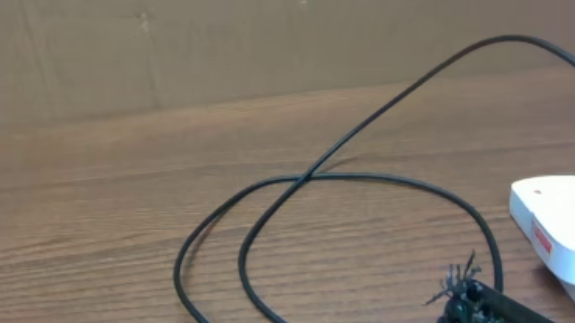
farther item, point 249,243 vs point 429,19: point 429,19
depth order point 484,257 vs point 300,47 - farther: point 300,47
true distance point 429,19 to point 261,229 (centimeters): 33.2
point 261,229 range from camera (centimeters): 41.5
